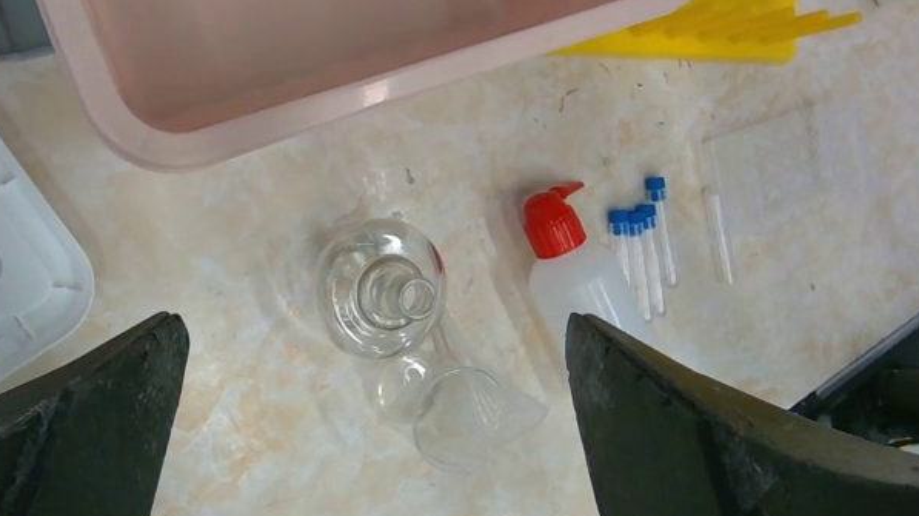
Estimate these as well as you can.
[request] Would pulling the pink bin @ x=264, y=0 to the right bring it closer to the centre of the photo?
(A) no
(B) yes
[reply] (B) yes
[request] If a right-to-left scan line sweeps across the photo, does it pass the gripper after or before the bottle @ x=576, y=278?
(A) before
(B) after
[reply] (B) after
